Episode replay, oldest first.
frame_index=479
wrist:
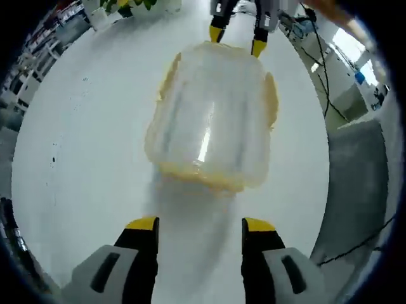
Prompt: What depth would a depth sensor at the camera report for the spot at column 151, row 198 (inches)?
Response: around 6.3in

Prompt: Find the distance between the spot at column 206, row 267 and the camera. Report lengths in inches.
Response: around 5.7in

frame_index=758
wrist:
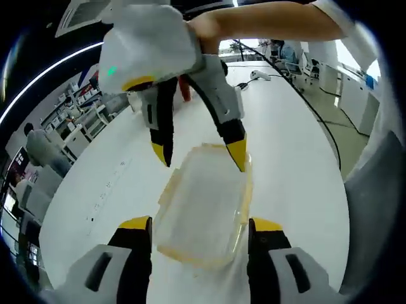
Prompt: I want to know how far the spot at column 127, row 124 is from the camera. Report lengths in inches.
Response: around 25.4in

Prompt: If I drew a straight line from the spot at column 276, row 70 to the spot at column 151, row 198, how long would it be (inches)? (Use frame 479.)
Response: around 14.3in

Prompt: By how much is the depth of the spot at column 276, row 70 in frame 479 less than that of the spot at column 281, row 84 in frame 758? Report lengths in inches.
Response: 12.3in

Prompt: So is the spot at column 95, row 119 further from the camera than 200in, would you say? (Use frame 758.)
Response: no

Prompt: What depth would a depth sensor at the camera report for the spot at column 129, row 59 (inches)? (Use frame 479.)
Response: around 8.3in

